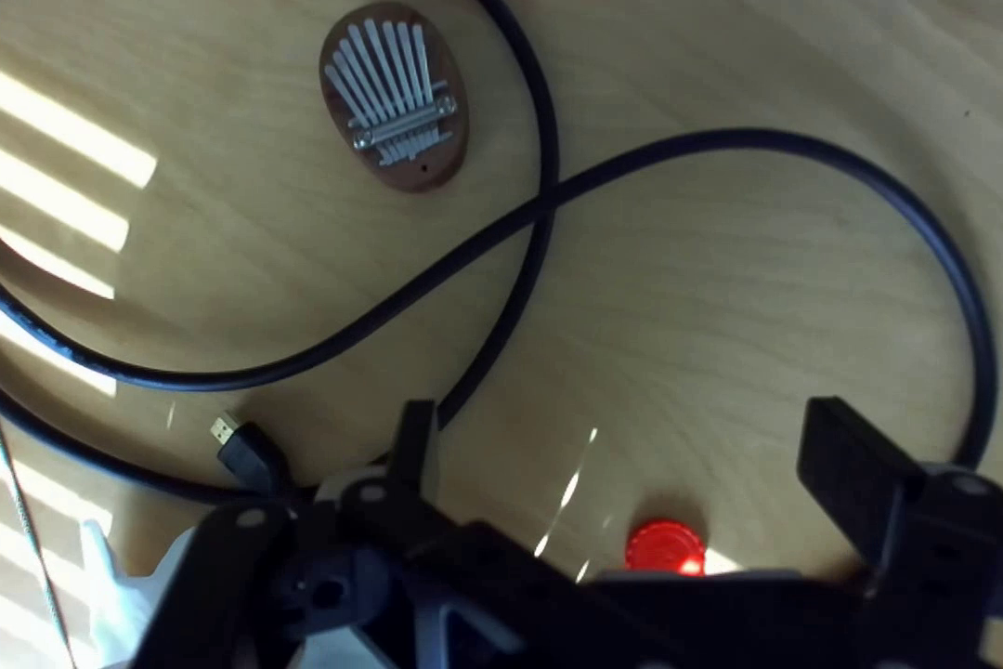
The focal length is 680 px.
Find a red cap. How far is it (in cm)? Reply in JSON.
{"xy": [666, 549], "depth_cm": 26.3}
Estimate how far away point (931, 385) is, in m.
0.26
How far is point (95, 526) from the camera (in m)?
0.27
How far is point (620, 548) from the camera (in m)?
0.27
